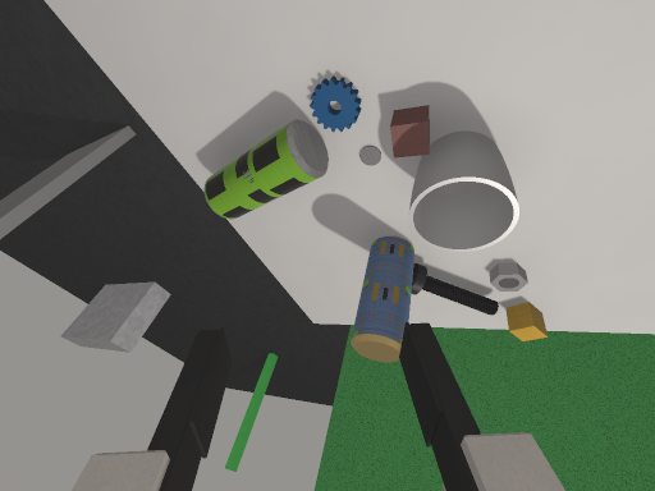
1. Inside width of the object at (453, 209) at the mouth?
69 mm
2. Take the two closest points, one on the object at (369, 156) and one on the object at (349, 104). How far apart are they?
25 mm
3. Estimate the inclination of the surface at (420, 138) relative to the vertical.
90°
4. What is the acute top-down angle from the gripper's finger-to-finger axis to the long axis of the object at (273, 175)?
38°
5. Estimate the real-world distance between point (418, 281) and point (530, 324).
148 mm
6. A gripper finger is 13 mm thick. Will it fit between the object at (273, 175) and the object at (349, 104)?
no
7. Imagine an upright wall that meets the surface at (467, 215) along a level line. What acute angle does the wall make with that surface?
4°
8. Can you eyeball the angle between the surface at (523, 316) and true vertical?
0°
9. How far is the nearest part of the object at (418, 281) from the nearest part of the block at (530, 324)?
31 mm
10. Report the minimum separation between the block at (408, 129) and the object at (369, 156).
18 mm
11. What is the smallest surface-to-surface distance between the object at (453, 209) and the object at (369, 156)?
35 mm
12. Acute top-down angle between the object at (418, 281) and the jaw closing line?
14°
